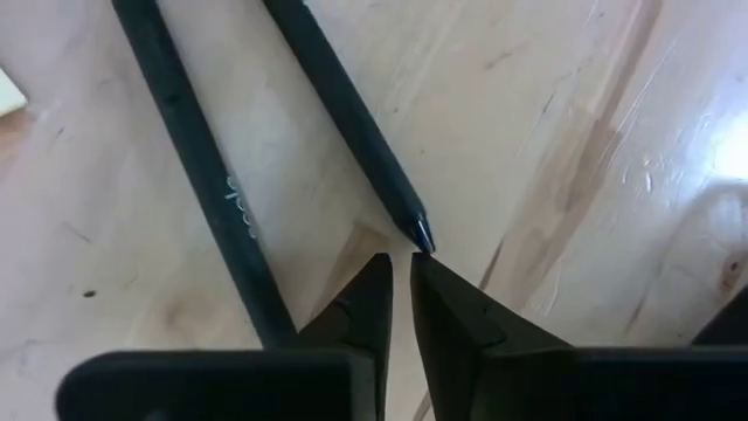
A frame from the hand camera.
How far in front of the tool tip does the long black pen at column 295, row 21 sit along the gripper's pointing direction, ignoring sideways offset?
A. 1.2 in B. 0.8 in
B.
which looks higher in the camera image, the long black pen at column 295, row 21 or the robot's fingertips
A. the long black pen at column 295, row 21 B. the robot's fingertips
A.
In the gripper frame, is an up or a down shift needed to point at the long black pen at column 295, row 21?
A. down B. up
B.
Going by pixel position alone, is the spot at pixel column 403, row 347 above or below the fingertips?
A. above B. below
B.
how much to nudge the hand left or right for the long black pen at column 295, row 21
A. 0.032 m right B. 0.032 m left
B.
